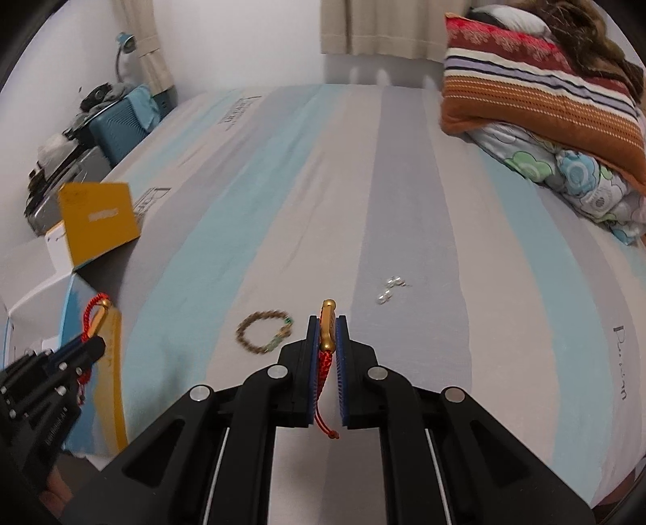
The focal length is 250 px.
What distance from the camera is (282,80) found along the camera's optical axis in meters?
0.85

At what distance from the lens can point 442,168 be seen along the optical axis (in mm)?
476

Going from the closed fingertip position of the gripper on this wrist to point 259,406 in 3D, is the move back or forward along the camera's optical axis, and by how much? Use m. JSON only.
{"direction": "back", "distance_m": 0.072}

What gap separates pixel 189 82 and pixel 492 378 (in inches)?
58.47

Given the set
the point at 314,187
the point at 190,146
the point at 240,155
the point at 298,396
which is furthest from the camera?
the point at 190,146

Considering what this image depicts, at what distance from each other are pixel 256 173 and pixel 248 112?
439 mm

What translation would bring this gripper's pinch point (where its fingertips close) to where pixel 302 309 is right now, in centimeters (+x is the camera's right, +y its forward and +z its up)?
(-3.2, 15.8, -1.7)

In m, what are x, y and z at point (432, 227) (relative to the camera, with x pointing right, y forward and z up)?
(0.163, 0.364, 0.057)

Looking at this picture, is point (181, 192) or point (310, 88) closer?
point (181, 192)

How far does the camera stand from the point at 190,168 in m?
0.54

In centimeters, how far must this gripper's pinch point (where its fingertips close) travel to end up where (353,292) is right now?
17.1

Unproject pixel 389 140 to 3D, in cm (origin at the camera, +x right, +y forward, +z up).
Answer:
(15.1, 54.9, 30.3)

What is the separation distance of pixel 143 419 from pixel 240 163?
1.757 ft

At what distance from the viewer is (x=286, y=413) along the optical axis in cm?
6.1

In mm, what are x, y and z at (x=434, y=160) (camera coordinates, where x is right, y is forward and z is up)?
(241, 498, 236)

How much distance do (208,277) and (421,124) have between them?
26.47 inches

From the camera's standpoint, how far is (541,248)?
325 millimetres

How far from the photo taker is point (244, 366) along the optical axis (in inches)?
9.61

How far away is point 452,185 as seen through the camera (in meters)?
0.44

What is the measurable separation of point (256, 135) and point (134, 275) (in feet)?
1.61

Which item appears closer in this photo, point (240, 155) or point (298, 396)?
point (298, 396)

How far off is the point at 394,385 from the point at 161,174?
74.6cm

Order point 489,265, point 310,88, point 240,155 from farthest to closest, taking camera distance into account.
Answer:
point 310,88
point 240,155
point 489,265

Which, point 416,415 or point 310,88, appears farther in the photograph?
point 310,88

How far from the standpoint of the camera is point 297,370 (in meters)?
0.08

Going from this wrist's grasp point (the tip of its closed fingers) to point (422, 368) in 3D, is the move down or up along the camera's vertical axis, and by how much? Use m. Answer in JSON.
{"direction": "down", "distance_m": 0.074}

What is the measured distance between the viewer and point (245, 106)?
29.83 inches
